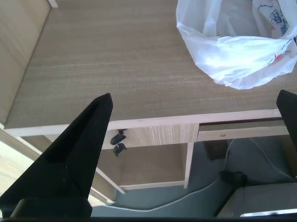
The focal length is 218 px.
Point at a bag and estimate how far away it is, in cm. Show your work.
Location: (239, 39)
Opposite edges: (181, 38), (294, 38)
Apparent size = 294 − 181 = 113 px
Physical size ≈ 18.1 cm
Distance = focal length × physical size ÷ apparent size = 218 × 18.1 ÷ 113 = 34.9 cm
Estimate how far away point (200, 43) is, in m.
0.35
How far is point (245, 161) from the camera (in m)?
1.03
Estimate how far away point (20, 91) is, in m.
0.38
